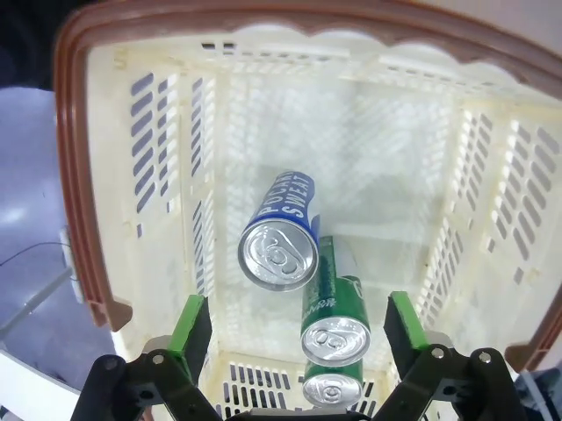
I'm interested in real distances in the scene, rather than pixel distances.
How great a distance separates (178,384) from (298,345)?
33.2cm

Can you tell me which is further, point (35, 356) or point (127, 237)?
point (35, 356)

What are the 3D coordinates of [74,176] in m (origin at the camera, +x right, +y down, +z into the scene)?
(-0.085, -0.016, 0.112)

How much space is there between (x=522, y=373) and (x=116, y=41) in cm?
25.7

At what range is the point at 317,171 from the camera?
11.96 inches

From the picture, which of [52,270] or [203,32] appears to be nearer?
[203,32]

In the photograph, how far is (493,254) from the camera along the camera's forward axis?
0.638 feet

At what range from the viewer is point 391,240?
0.320 metres

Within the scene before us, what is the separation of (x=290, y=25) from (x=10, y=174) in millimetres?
2048

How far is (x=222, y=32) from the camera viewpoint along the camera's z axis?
91mm

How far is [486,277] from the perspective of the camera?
0.653ft

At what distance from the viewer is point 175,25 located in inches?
3.44

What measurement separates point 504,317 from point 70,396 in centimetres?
89.4

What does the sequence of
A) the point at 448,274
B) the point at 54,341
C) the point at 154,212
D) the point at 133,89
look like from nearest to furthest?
1. the point at 133,89
2. the point at 154,212
3. the point at 448,274
4. the point at 54,341

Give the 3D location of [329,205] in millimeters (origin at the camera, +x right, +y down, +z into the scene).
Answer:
(49, -11, 316)

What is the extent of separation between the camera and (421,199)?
0.980 feet

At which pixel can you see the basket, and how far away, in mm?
(89, 175), 117 mm

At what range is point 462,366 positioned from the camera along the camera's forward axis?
84 millimetres
